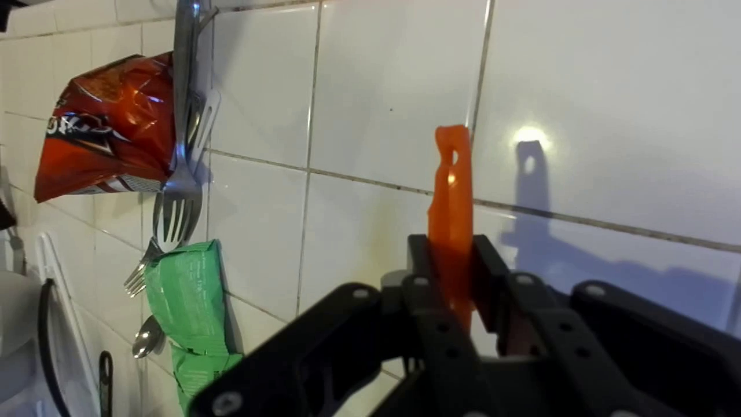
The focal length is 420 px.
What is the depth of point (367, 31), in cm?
24.2
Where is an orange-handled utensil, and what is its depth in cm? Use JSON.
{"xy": [451, 207], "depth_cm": 15.6}
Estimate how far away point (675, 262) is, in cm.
16.8
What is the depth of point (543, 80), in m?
0.190
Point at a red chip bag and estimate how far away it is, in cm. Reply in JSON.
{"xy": [106, 152], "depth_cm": 31.5}
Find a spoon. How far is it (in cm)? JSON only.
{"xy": [150, 333], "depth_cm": 41.1}
